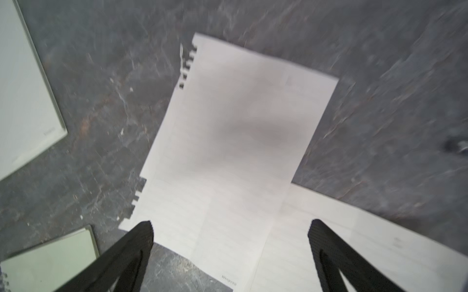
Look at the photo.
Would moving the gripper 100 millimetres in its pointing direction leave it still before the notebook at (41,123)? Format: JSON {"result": true}
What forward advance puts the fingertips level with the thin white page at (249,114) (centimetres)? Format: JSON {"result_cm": 10.3}
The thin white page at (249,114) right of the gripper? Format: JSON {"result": true}
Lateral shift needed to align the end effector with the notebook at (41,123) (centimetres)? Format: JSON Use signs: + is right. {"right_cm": -26.1}
